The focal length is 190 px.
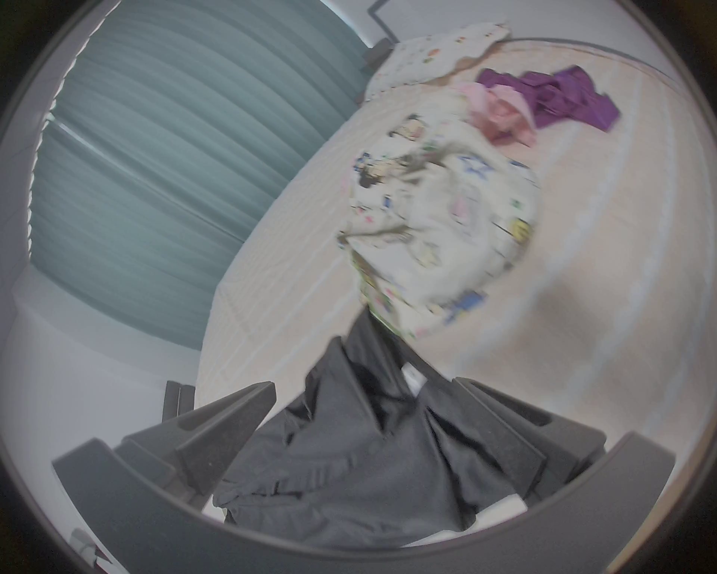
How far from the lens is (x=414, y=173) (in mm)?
161

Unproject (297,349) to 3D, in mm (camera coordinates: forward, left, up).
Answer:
(298, 97, -100)

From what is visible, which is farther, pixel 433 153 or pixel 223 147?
pixel 223 147

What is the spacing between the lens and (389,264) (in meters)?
0.160

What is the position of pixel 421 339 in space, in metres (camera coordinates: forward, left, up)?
(0.182, -0.063, -0.051)

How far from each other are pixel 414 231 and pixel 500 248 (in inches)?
2.91

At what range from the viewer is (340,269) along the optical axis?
311 mm

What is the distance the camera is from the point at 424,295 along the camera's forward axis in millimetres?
149

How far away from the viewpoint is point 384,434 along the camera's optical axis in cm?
14.0

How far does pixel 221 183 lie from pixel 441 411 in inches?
64.99

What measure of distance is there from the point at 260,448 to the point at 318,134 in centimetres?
162.7

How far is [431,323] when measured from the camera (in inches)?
6.13

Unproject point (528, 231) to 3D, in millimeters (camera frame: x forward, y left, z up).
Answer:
(115, -131, 42)

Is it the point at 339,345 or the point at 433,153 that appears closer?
the point at 433,153

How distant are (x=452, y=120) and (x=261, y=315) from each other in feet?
1.643

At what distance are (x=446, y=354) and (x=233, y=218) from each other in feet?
5.394

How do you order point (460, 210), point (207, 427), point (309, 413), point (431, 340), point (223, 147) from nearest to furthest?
point (207, 427)
point (460, 210)
point (431, 340)
point (309, 413)
point (223, 147)

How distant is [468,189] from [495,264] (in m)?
0.060

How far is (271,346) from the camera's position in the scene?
1.160ft

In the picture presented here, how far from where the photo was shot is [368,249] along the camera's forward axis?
0.179 metres

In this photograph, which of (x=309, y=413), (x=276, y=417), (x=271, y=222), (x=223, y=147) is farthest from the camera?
(x=223, y=147)

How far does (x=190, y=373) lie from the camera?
1.688 meters
